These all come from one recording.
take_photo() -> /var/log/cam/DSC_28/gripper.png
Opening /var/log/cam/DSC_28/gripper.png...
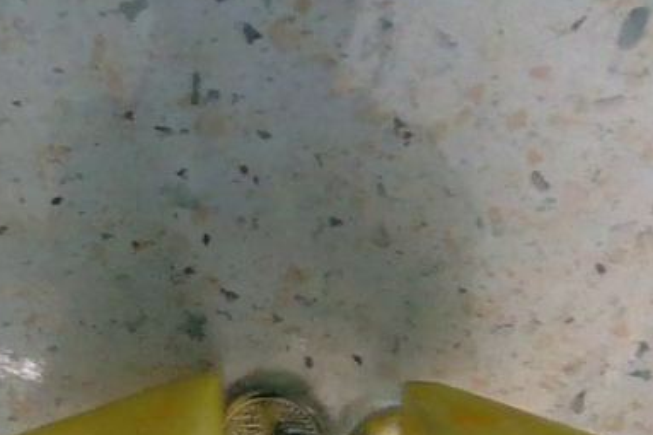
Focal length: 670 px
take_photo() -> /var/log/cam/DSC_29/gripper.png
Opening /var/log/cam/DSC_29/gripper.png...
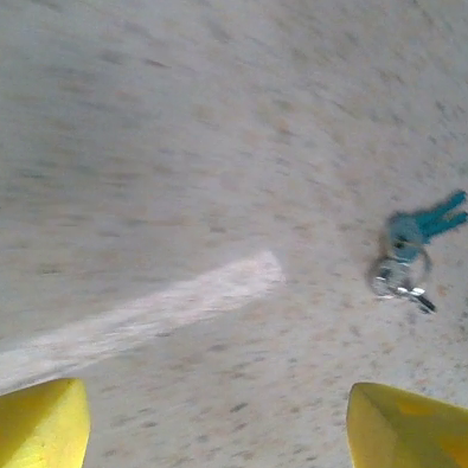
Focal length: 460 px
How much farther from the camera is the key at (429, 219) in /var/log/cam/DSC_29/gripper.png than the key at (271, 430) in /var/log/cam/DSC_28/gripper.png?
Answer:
0.078 m
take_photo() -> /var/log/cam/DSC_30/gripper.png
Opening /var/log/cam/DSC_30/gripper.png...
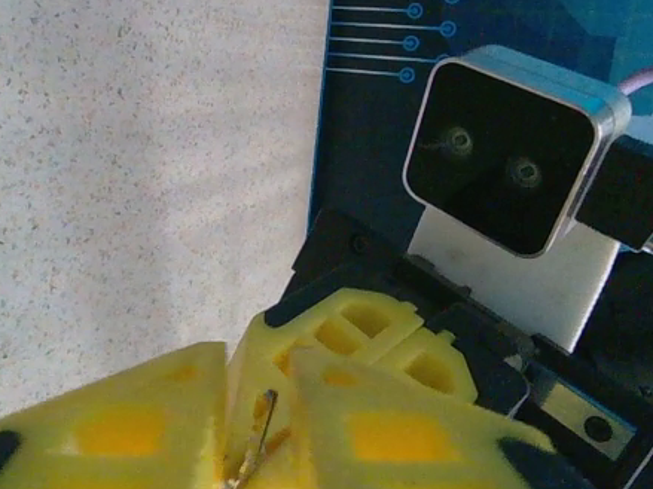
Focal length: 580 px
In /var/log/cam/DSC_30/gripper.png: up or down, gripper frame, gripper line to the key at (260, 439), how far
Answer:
down by 0.019 m
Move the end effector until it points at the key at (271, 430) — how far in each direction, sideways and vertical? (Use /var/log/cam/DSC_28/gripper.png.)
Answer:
left by 0.005 m, down by 0.005 m
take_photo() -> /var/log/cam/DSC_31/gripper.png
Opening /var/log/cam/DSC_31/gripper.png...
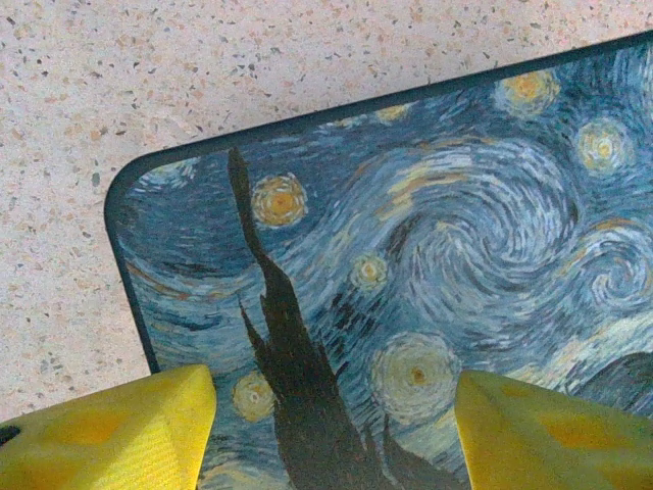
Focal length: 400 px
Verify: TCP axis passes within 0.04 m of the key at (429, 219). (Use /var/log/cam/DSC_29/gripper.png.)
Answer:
no
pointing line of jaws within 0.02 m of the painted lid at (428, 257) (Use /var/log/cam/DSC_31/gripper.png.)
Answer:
no
